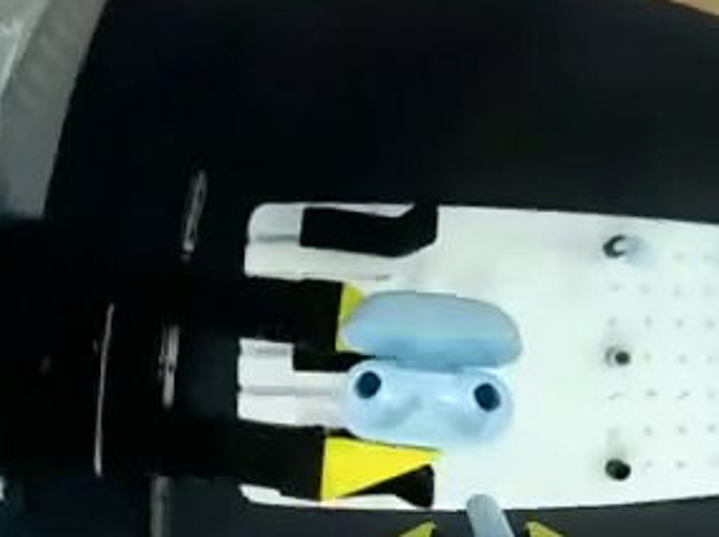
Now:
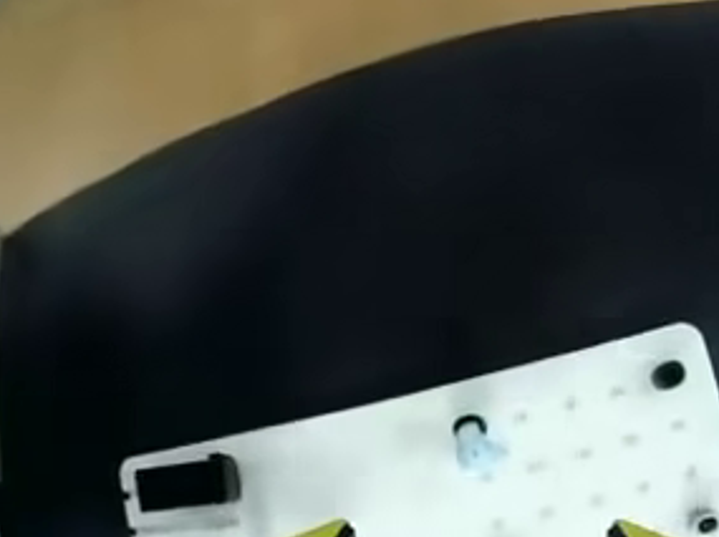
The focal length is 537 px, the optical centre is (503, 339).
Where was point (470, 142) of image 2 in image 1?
[638, 65]
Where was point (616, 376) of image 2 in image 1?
[708, 247]
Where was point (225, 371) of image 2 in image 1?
[403, 150]
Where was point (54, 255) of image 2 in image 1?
[198, 7]
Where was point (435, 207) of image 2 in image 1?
[607, 96]
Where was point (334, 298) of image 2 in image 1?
[519, 127]
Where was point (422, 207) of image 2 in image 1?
[598, 93]
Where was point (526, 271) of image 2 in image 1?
[661, 161]
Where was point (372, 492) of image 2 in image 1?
[526, 274]
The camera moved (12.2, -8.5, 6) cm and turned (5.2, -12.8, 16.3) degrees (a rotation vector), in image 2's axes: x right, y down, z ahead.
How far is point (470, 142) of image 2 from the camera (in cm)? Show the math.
Same point in image 1: (638, 65)
Lens distortion: too large to triangulate
Depth ≈ 24.6 cm
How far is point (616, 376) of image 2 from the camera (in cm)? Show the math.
Same point in image 1: (708, 247)
Lens distortion: too large to triangulate
Depth ≈ 21.2 cm
